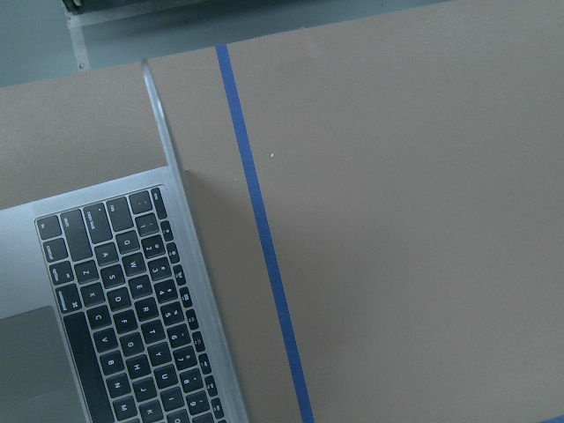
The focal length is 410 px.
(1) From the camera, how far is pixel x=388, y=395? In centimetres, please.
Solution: Around 36.4 cm.
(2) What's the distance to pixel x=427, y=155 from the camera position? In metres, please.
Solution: Pixel x=427, y=155 sits about 0.376 m away.
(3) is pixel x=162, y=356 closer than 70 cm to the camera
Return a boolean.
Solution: true
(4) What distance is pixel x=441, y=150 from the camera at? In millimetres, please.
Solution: Roughly 377 mm from the viewpoint.
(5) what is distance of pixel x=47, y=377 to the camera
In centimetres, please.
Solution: Pixel x=47, y=377 sits about 32.5 cm away.
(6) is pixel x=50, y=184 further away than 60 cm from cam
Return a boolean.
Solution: false
